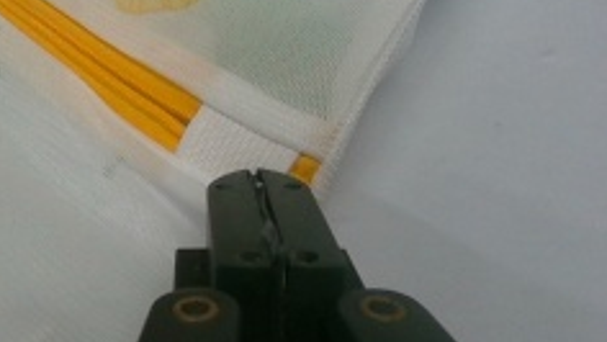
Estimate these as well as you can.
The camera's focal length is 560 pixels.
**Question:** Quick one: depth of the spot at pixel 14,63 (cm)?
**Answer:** 11.6 cm

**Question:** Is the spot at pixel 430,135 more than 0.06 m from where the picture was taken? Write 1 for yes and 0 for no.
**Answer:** 1

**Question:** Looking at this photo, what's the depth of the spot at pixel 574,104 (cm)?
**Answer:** 12.1 cm

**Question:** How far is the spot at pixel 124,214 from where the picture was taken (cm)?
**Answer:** 9.9 cm

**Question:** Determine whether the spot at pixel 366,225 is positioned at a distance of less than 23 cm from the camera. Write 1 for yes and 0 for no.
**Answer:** 1

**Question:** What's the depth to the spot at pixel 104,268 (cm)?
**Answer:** 9.5 cm

